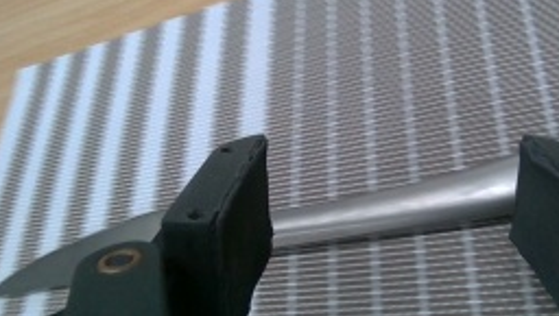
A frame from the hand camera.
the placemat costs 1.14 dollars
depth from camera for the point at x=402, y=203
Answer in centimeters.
12.1 centimetres
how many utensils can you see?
there is one utensil.
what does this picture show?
a shiny metal utensil lies on a striped woven mat on a wooden surface, with dark gripper fingers in front of it.
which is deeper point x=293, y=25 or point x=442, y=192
point x=293, y=25
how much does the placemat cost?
1.14 dollars
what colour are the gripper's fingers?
black or very dark grey
